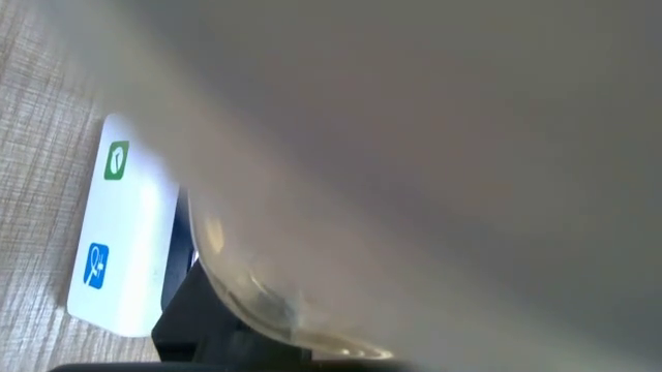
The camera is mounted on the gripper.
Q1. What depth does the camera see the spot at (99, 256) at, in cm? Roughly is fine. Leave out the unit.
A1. 14

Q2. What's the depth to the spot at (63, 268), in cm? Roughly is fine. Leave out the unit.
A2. 15

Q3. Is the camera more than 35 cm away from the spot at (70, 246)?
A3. no

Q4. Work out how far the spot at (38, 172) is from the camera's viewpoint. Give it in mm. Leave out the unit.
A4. 139

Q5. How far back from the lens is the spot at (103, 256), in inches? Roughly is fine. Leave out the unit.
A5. 6

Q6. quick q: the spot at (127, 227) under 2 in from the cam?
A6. no

